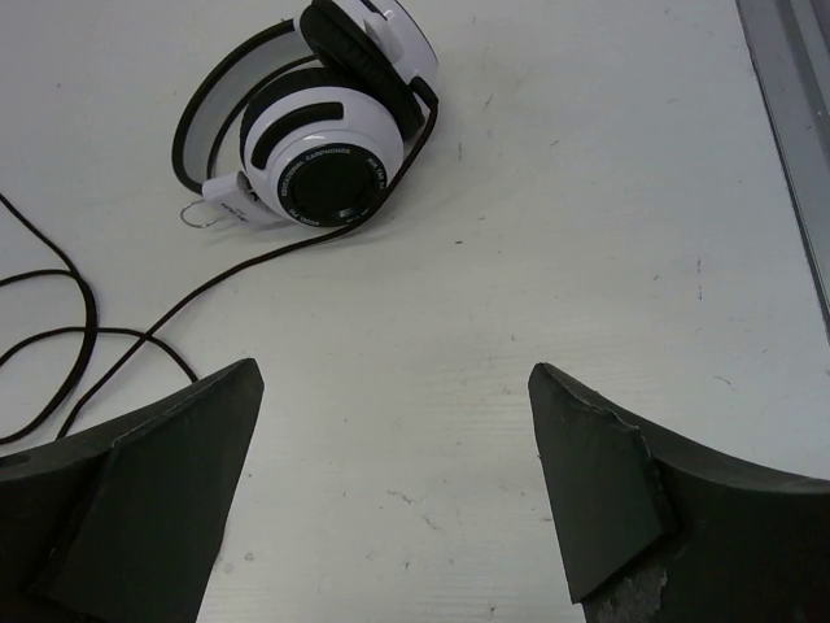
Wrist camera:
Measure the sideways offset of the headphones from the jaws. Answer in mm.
40 mm left, approximately.
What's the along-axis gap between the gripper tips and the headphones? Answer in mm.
179 mm.
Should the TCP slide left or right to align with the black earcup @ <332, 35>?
Confirmed: left.
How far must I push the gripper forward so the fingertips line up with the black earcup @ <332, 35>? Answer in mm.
About 214 mm along the axis.
